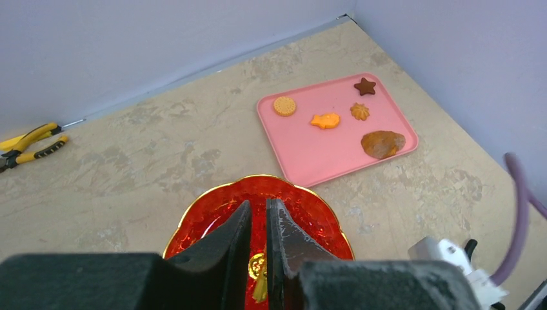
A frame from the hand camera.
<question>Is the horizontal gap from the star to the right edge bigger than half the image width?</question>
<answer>no</answer>
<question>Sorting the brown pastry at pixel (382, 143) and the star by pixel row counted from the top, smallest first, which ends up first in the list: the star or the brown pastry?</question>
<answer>the star</answer>
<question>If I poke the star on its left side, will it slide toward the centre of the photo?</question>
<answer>no</answer>
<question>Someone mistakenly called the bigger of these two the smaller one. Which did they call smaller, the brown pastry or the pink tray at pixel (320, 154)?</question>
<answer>the pink tray</answer>
